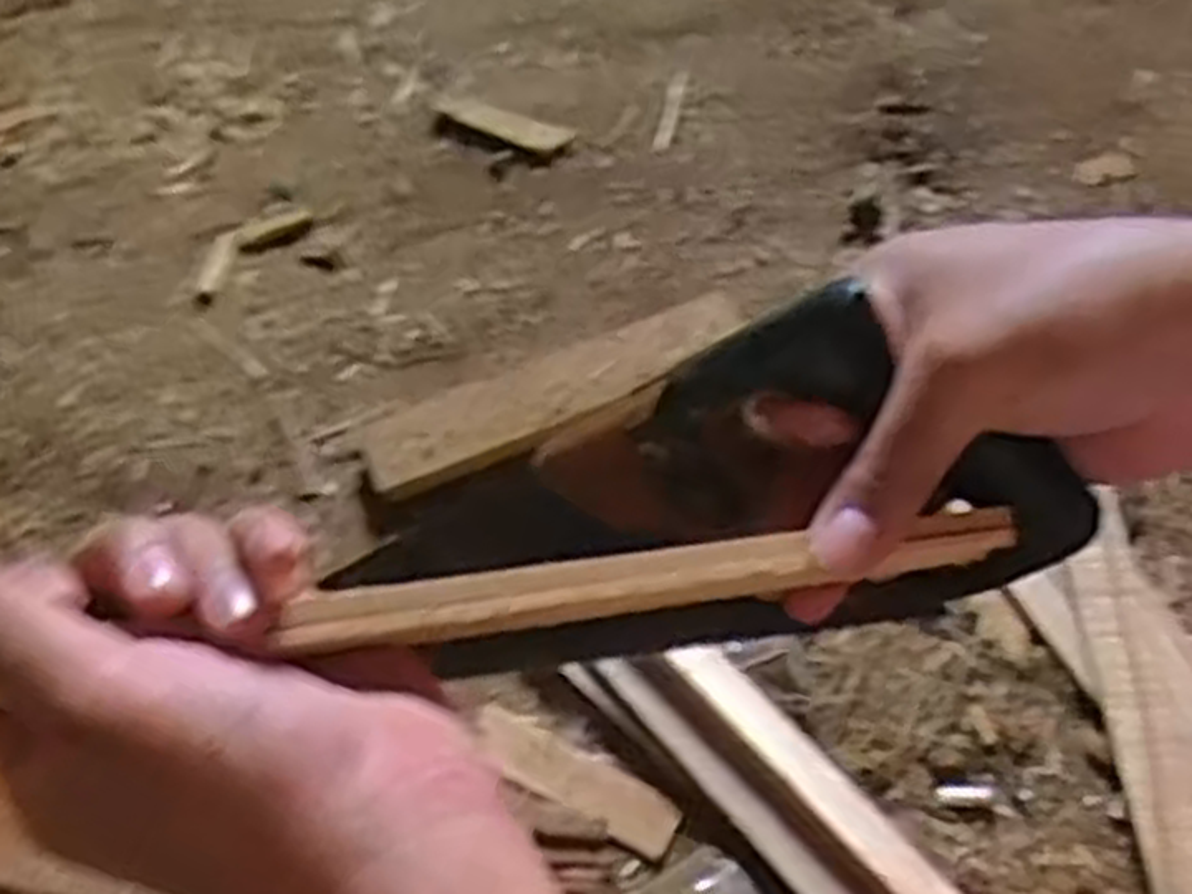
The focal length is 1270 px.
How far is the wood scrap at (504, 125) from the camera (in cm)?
93.8
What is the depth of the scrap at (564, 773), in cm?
71.1
